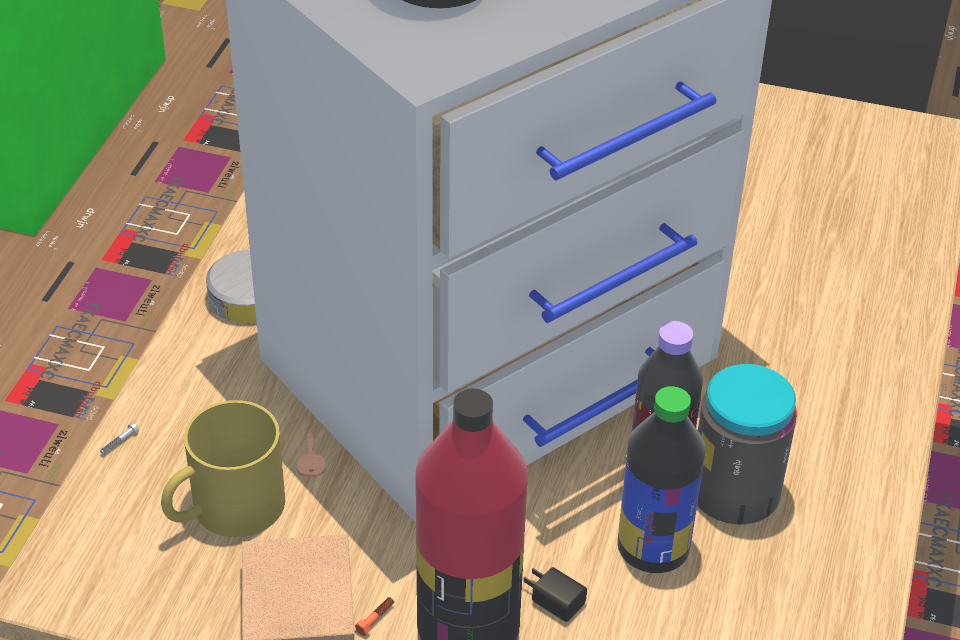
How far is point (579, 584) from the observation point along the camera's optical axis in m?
1.57

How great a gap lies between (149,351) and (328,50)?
0.53m

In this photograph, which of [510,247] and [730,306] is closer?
[510,247]

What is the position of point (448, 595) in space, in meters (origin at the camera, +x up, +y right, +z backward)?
(-0.222, -0.025, -1.431)

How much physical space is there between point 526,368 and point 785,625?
0.32 m

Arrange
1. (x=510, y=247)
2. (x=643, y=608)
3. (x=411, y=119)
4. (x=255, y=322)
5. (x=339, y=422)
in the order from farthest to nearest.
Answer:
(x=255, y=322) → (x=339, y=422) → (x=643, y=608) → (x=510, y=247) → (x=411, y=119)

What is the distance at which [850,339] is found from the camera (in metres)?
1.84

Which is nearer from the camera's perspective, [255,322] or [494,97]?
[494,97]

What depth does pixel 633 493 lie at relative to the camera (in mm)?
1560

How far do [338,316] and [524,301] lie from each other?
0.593 feet

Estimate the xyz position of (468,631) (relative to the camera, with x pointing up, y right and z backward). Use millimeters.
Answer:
(-256, -9, -1458)

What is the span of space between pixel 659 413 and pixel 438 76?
1.175 ft

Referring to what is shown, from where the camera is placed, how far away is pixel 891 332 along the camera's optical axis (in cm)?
185.1

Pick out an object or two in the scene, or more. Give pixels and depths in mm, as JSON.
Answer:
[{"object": "bottle", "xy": [661, 486], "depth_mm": 1533}]

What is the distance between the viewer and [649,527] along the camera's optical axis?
157.3cm

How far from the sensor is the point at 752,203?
200.1 cm

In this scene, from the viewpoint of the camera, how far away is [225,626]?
1563mm

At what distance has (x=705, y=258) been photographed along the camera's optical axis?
1.74 m
